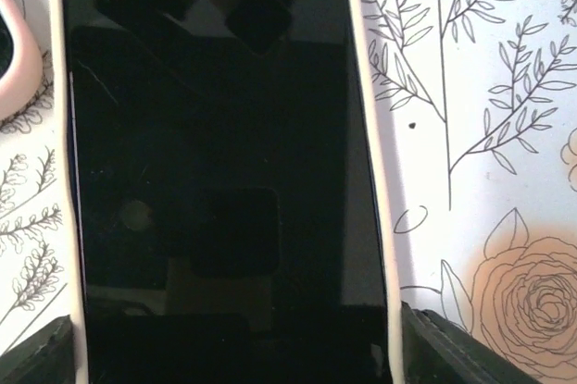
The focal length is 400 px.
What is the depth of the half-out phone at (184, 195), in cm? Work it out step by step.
Physical span ≈ 7.6 cm
Opposite edges: (75, 204), (370, 180)
Apparent span = √((370 − 75)² + (204 − 180)²) = 296 px
Distance = focal length × physical span / apparent span = 400 × 7.6 / 296 = 10.3 cm
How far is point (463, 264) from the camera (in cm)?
10.5
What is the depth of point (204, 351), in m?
0.10
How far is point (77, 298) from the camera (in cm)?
9.8
